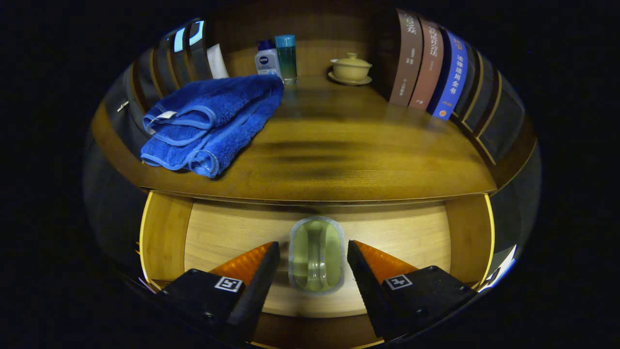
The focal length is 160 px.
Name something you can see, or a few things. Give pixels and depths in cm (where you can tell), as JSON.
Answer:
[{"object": "clear container", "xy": [316, 256]}, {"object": "folded blue towel", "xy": [213, 121], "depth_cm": 11.4}, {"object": "open drawer", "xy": [167, 232]}, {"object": "saucer", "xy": [349, 82], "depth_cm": 23.7}, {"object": "countertop", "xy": [339, 146], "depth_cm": 15.3}]

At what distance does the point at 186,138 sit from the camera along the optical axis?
119 mm

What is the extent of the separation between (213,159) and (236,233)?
0.145 metres

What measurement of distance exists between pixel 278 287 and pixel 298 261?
0.057 m

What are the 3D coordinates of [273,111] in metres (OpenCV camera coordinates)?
(-0.055, -0.109, 0.192)

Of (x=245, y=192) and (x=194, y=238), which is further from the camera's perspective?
(x=194, y=238)

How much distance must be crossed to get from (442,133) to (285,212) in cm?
27.9

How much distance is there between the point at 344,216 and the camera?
0.212 meters

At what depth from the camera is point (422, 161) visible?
0.140 metres

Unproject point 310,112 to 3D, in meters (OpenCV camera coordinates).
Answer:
(-0.004, -0.104, 0.192)

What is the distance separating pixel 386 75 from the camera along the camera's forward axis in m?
0.192

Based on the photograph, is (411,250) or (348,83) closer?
(411,250)

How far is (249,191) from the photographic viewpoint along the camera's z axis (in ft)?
0.410

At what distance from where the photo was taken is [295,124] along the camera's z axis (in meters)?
0.177

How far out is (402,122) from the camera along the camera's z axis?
0.180 m

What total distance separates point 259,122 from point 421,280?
0.707 ft

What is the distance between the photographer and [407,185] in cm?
12.4

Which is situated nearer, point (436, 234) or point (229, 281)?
point (229, 281)
